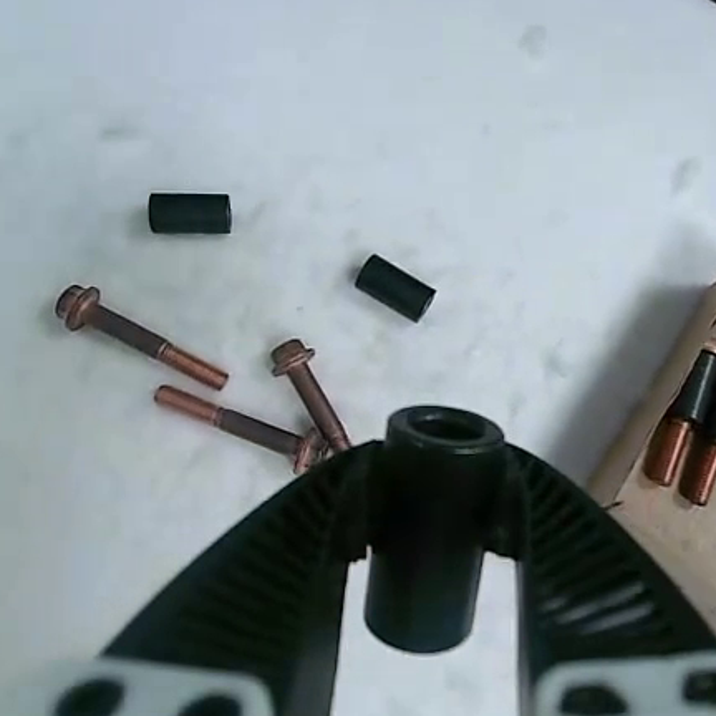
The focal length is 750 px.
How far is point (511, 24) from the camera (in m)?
0.403
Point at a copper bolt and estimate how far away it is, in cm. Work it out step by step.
Pixel: (289, 357)
Edges: (285, 342), (323, 437)
Span in pixels = √((323 − 285)² + (437 − 342)²) = 102 px
Real span ≈ 4.3 cm
Depth = focal length × real span / span in pixels = 750 × 4.3 / 102 = 31.6 cm
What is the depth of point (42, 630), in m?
0.275
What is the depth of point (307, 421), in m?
0.317
